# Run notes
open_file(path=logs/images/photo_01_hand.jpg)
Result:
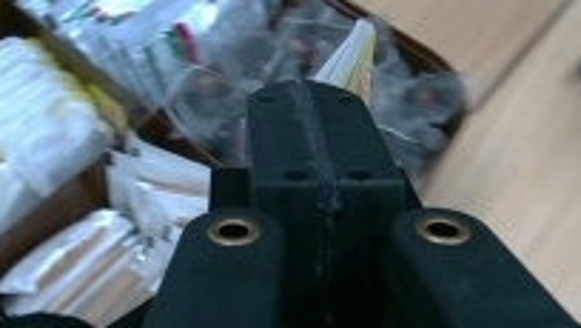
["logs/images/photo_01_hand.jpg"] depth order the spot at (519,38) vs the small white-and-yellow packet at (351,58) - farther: the spot at (519,38)
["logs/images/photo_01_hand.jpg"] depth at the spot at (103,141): 33.6 centimetres
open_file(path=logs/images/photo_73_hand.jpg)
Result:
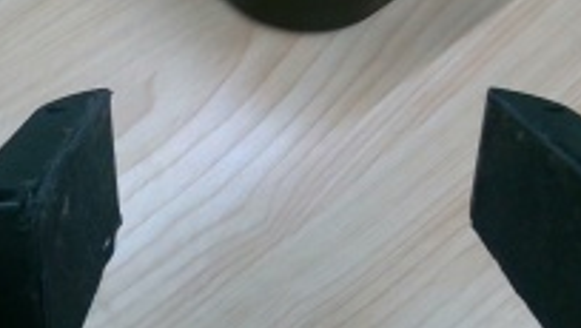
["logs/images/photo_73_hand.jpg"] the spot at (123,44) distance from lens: 24.7 centimetres
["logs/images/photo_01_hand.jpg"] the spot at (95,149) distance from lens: 33.1 centimetres
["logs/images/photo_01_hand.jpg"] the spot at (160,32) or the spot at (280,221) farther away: the spot at (160,32)
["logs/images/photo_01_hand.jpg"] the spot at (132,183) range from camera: 30.0 centimetres
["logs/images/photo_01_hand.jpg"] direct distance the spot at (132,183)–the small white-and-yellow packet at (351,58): 15.0 centimetres
